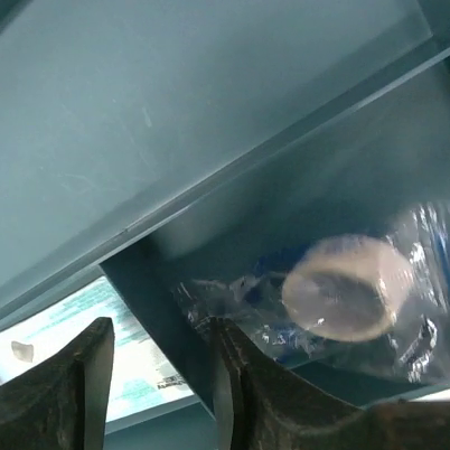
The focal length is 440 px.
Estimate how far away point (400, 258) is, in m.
0.115
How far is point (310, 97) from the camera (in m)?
0.118
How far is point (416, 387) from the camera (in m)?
0.120
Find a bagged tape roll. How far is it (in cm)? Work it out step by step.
Location: (344, 293)
Edge pixels: (299, 262), (397, 312)
Apparent span = √((397 − 299)² + (312 − 262)²) = 110 px
Physical span ≈ 2.8 cm
Distance = focal length × physical span ÷ apparent span = 440 × 2.8 ÷ 110 = 11.2 cm
